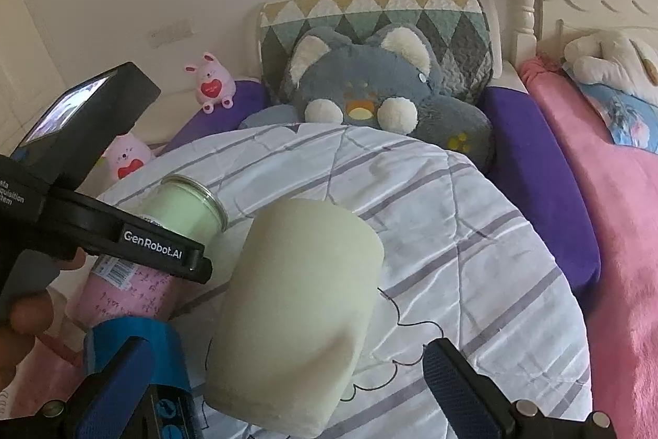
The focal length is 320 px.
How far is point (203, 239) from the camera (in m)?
0.224
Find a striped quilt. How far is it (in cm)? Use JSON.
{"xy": [450, 258], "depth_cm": 19.4}
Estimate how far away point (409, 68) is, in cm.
62.1
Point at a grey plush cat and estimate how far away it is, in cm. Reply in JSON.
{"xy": [377, 101], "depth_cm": 65.8}
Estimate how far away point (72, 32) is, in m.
1.107
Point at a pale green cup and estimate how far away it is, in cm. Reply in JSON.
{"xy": [298, 310], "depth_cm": 13.1}
